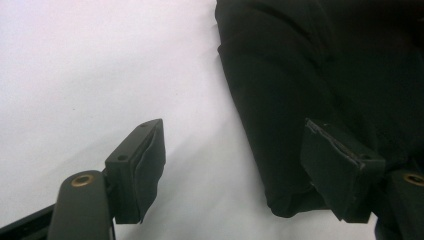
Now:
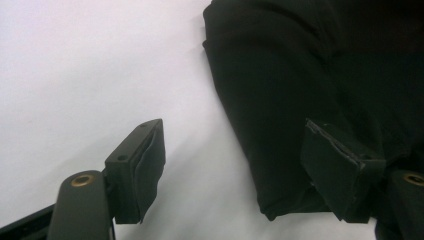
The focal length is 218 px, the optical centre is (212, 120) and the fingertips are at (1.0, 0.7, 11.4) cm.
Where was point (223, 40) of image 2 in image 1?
[231, 43]
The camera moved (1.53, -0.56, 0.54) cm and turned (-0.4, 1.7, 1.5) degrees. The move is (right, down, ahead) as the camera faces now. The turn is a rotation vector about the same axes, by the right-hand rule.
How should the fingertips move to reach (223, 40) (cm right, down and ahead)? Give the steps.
In image 1: (231, 43)
Lens distortion: small
With the camera's turn undone = (231, 43) rotated by (0.4, -1.7, -1.5) degrees = (222, 41)
Disparity in x = 222 - 223 = -1 px, too small to triangulate
Estimated depth: about 15.8 cm
Right of the camera = (x - centre x) * depth / focal length = (223 - 212) * 15.8 / 218 = 0.8 cm
Down from the camera = (y - centre y) * depth / focal length = (40 - 120) * 15.8 / 218 = -5.8 cm
Offset = (right, down, depth) - fingertips = (0.8, -5.8, 15.8) - (1.0, 0.7, 11.4) = (-0.2, -6.5, 4.4) cm
Would closing now pinch that exact spot? no
